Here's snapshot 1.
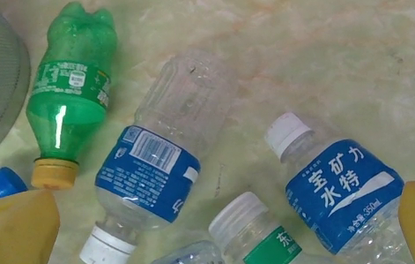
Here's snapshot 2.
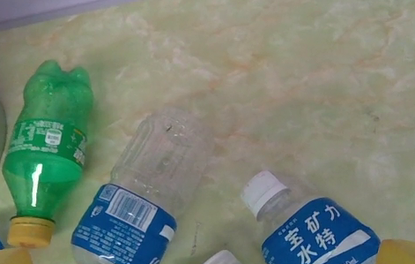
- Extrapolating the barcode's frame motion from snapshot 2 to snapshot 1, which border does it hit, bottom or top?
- top
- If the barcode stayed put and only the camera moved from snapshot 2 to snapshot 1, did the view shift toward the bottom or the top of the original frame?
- the bottom
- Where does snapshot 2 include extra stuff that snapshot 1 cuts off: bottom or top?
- top
